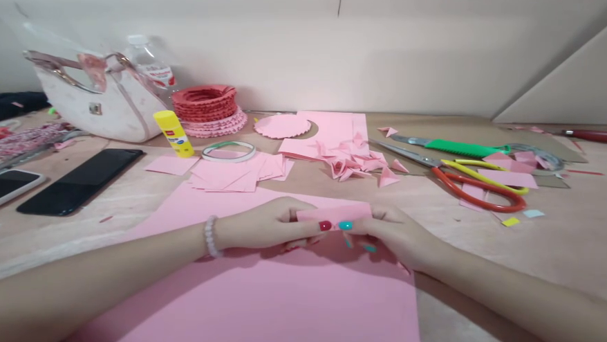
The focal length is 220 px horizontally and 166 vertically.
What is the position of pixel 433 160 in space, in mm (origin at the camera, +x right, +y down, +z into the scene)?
(217, -27, 380)

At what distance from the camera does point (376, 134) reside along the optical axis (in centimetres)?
44.2

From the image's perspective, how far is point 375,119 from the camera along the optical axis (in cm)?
48.6

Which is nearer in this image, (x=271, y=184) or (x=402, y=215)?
(x=402, y=215)

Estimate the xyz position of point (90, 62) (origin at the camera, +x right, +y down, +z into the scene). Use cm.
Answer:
(-38.6, -25.8, 33.1)

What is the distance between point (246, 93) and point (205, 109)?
13.8 centimetres

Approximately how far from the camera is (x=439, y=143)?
1.321ft

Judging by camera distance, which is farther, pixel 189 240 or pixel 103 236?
pixel 103 236

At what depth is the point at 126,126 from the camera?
1.220 feet

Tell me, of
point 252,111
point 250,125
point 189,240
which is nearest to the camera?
point 189,240

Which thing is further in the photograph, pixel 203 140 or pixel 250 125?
pixel 250 125

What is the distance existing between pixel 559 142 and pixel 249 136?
2.022 ft

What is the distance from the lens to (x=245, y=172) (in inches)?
14.05

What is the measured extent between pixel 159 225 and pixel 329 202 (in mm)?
216

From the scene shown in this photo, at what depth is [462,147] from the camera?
1.277 feet

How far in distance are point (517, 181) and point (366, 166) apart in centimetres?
22.0

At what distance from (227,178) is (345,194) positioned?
0.183m

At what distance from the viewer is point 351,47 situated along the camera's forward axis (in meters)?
0.389

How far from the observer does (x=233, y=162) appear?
1.235 ft

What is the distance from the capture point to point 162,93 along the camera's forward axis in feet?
1.324

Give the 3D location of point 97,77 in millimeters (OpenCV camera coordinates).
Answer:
(-379, -226, 343)

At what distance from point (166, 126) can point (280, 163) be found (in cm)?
19.9

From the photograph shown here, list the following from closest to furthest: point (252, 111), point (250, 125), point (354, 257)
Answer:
point (354, 257), point (250, 125), point (252, 111)
